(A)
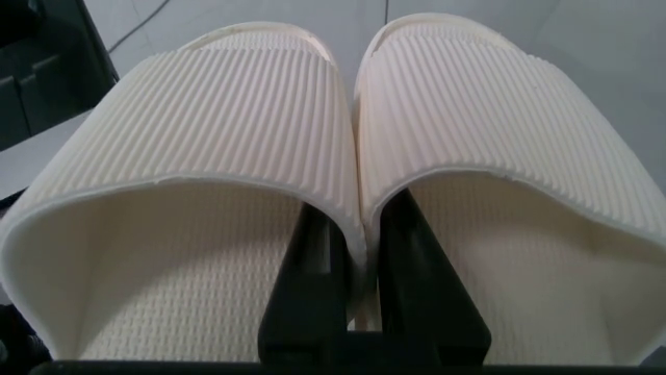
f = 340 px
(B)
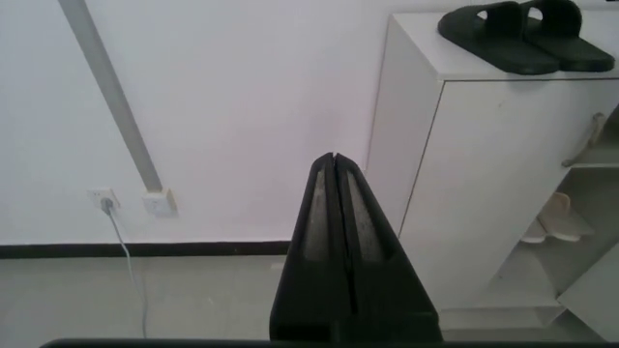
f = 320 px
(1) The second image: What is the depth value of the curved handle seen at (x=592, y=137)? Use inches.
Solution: Around 14 inches
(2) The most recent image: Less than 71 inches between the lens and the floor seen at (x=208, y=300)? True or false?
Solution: True
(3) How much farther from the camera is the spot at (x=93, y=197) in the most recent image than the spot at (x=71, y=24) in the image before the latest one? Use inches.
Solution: 10 inches
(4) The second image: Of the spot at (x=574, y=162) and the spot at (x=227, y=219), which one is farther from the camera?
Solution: The spot at (x=227, y=219)
